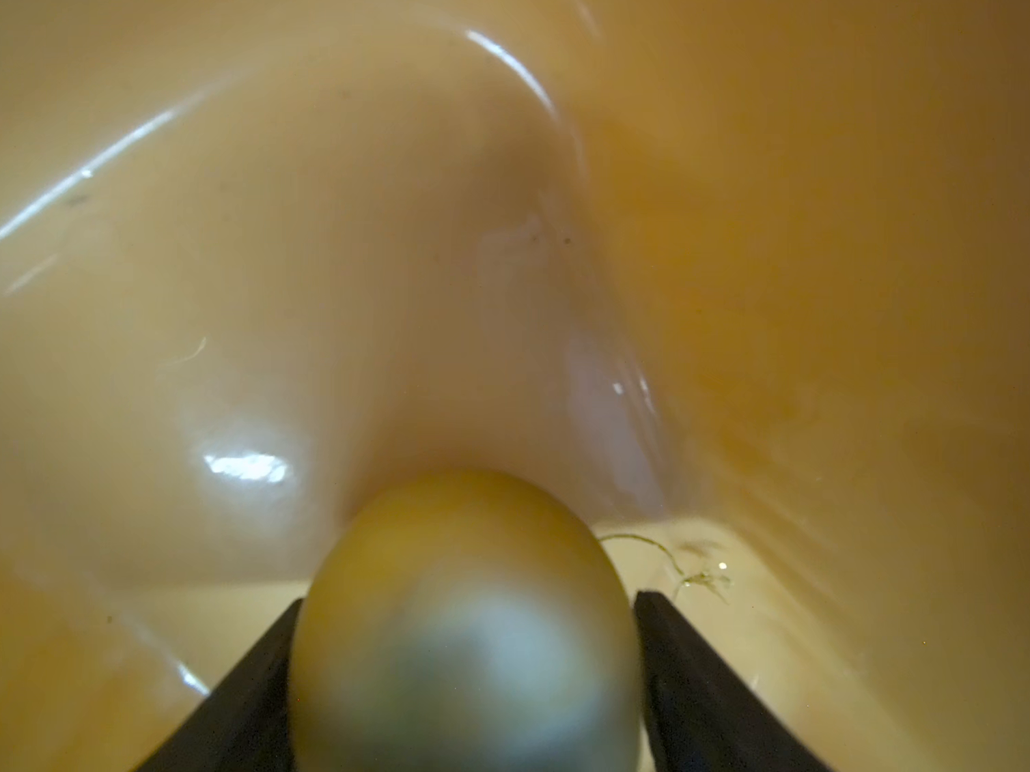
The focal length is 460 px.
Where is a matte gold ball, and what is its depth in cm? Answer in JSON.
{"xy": [466, 665], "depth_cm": 6.7}
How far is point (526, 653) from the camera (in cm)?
6.8
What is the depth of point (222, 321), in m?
0.088
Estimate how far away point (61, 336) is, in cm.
8.4
